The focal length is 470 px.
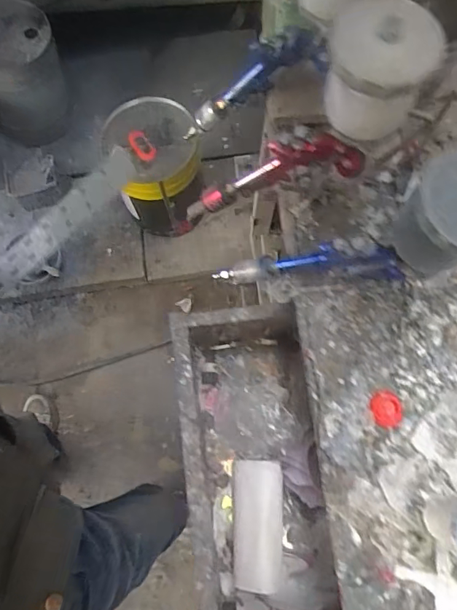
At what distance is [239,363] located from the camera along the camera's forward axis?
86.8 centimetres

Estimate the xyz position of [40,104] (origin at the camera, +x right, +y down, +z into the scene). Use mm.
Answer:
(-605, -645, 1529)

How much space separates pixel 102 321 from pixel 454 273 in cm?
115.1

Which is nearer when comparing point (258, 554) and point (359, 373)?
point (359, 373)

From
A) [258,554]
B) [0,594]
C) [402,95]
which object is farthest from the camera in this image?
[258,554]

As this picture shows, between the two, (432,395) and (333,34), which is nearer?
(333,34)

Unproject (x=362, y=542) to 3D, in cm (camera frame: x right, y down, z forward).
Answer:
(16.6, 29.3, 58.7)

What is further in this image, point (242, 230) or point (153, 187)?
point (242, 230)

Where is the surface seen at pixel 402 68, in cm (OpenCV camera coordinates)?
(16.0, -21.8, 43.9)

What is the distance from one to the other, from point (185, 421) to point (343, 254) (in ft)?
1.08

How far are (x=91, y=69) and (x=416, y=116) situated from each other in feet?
4.81

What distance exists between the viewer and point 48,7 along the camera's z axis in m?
1.63

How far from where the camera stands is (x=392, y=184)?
741mm

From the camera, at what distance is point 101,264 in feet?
5.22

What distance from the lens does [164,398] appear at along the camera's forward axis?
4.874 ft

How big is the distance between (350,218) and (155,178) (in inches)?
27.63

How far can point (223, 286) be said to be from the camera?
1532mm

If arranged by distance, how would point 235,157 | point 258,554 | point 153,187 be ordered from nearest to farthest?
point 258,554, point 153,187, point 235,157

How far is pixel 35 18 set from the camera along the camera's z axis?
4.626 feet

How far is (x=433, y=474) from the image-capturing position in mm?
603

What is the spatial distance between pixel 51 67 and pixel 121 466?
1.27 metres

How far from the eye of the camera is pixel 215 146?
5.533 ft

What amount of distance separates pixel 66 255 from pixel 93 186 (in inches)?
45.18
